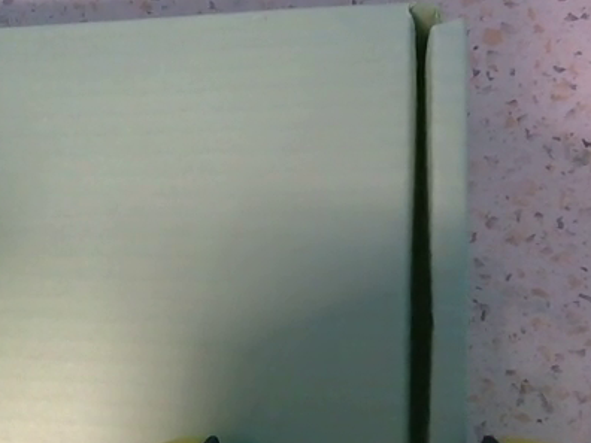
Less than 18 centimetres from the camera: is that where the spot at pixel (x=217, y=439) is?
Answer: Yes.
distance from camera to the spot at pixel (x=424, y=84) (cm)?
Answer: 9.8 centimetres.
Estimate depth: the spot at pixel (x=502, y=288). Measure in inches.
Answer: 4.9 inches.
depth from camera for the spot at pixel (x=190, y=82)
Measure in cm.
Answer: 10.6 centimetres.
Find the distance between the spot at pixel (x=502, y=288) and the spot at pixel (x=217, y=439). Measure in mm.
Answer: 69 millimetres.
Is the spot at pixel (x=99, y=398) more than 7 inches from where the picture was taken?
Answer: No.
